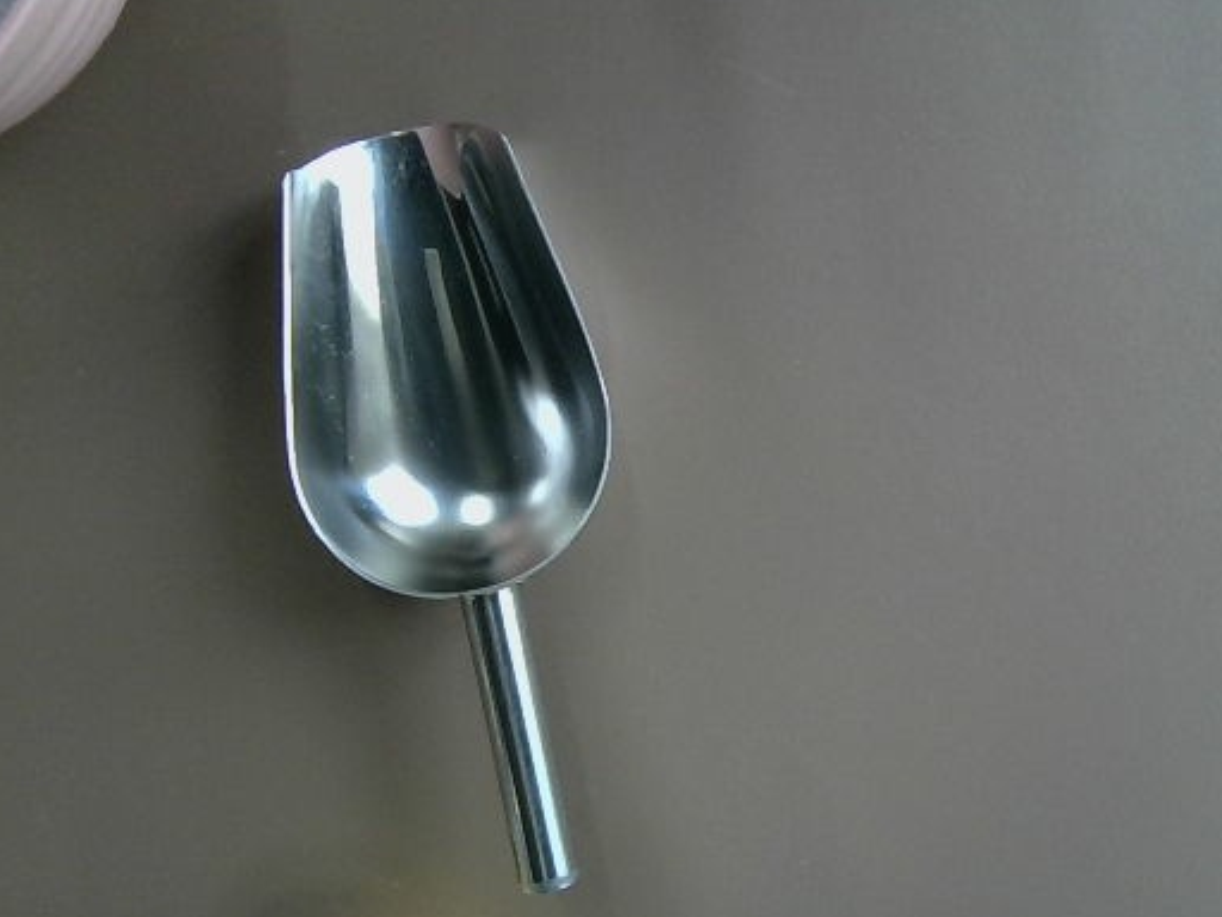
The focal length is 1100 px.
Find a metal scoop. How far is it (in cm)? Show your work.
Location: (447, 414)
Edges: (304, 508), (590, 508)
Apparent span = 590 - 304 = 286 px
Real span: about 8.6 cm
Depth = focal length * real span / apparent span = 1100 * 8.6 / 286 = 33.1 cm
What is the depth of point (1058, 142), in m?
0.355
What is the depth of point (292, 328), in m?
0.334
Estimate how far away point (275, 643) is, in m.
0.383
